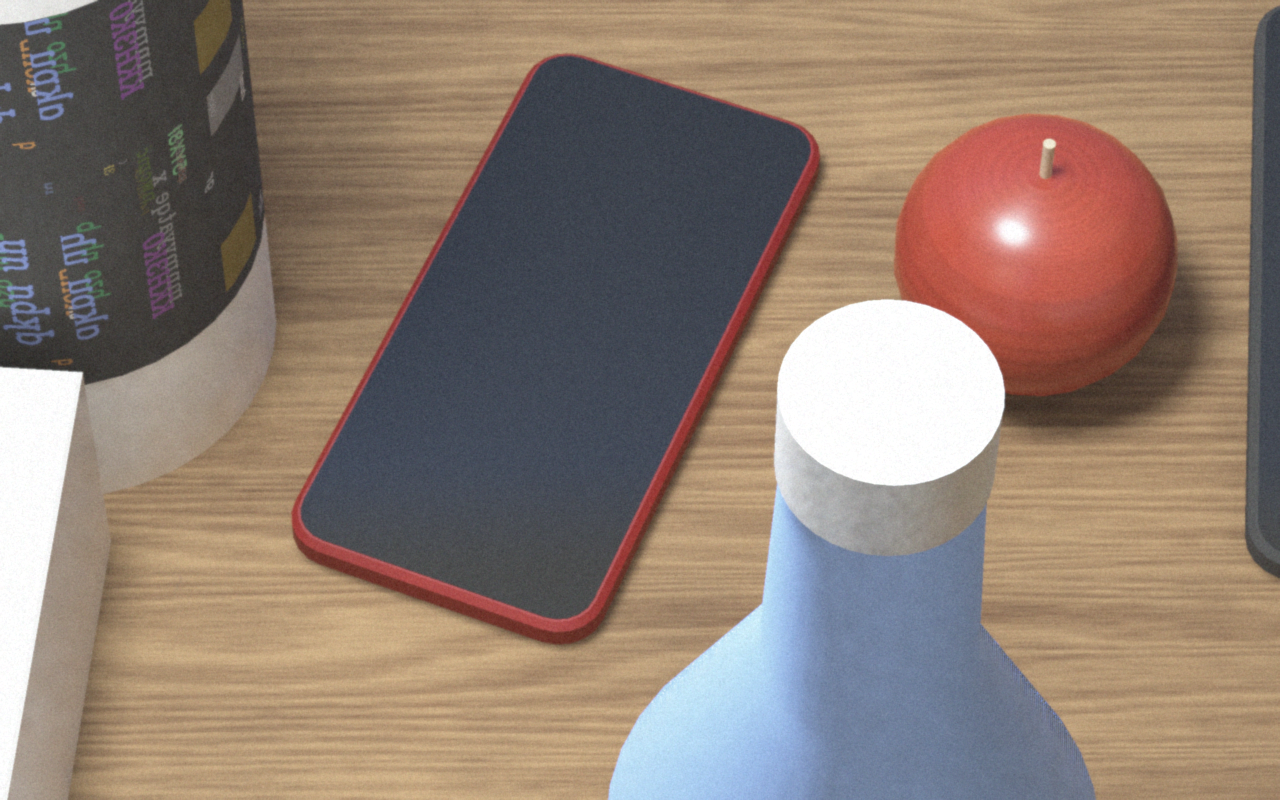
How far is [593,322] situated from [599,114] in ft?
0.189

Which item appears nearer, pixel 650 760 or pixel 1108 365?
pixel 650 760

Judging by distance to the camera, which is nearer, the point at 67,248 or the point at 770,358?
the point at 67,248

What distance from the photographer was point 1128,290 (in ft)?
3.022

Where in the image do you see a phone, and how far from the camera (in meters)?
(557,349), 0.953 meters

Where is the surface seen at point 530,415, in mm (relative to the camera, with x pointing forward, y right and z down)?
(943, -23, 3)

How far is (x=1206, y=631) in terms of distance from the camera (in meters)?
0.922

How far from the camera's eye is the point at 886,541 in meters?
0.590

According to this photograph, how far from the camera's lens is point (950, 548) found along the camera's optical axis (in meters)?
0.598

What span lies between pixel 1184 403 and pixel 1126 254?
5.1cm

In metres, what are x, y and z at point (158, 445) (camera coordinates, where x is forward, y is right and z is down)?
(0.935, -0.102, 0.010)

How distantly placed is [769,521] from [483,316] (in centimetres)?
7.8

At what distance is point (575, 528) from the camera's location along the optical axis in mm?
926

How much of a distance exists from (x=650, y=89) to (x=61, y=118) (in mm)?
192

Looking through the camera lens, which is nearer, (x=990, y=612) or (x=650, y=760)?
(x=650, y=760)

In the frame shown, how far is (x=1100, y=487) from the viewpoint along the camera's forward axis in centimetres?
94.3

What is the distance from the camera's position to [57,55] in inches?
32.45

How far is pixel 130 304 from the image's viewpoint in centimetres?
89.2
